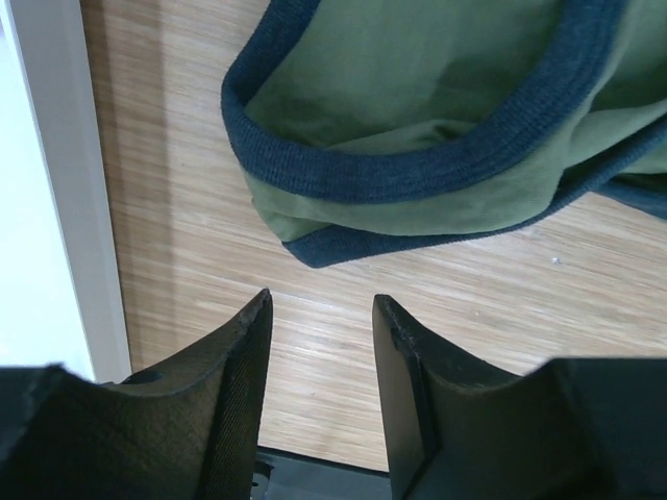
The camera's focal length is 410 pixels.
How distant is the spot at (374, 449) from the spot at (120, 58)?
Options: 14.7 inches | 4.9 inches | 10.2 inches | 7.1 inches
10.2 inches
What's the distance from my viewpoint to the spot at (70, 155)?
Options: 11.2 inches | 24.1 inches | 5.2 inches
5.2 inches
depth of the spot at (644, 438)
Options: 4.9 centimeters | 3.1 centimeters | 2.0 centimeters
3.1 centimeters
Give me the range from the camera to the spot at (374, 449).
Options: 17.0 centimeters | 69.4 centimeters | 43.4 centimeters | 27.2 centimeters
27.2 centimeters
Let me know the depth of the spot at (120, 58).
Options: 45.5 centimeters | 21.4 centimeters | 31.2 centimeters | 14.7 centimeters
14.7 centimeters
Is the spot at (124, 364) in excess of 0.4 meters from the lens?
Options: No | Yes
No
